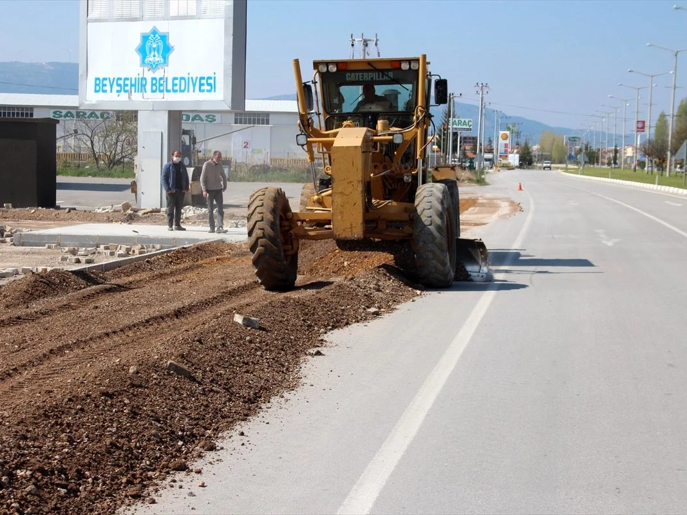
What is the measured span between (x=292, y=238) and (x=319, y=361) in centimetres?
435

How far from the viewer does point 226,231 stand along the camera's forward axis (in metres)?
20.6

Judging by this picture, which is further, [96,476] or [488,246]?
[488,246]

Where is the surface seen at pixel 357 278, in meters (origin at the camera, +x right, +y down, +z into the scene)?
(0.18, 0.28, 12.40)

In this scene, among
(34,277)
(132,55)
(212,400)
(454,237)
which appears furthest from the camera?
(132,55)

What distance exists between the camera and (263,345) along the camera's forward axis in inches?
331

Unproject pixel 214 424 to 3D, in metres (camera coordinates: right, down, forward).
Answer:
(-0.88, 1.15, 6.26)

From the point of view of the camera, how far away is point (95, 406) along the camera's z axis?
19.6 feet

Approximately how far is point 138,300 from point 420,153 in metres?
4.81

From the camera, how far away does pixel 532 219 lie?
2727 cm

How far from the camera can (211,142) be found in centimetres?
7645

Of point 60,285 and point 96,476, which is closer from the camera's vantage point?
point 96,476

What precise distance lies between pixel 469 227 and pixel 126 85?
10.6 metres

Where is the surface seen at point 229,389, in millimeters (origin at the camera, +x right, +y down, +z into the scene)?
(-881, 1018, 7052)

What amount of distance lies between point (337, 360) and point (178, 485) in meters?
3.32

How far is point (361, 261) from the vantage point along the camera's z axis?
559 inches

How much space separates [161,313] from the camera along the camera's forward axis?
9.73 metres

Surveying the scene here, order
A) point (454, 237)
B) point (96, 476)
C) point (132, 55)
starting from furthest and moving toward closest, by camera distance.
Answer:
point (132, 55) > point (454, 237) > point (96, 476)

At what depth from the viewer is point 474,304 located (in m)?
11.5

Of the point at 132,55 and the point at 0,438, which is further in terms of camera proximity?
the point at 132,55

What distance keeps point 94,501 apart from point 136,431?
98 centimetres

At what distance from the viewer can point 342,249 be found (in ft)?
46.1

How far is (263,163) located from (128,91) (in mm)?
41929
